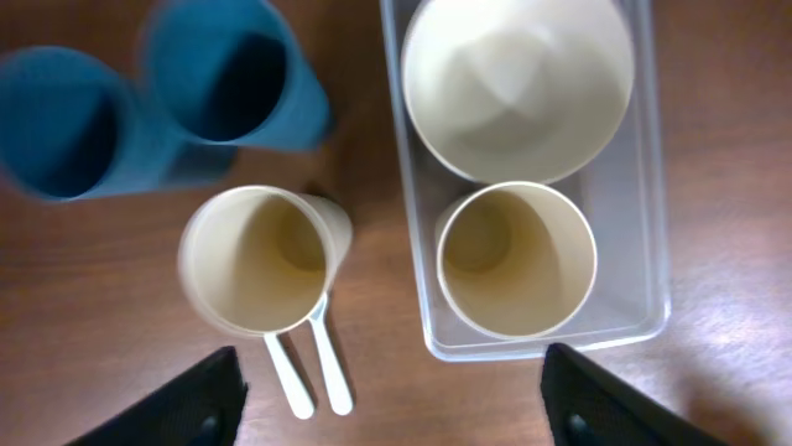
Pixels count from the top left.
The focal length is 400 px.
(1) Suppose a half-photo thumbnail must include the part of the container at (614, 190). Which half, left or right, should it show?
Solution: Right
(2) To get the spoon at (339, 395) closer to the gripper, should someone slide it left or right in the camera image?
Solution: Right
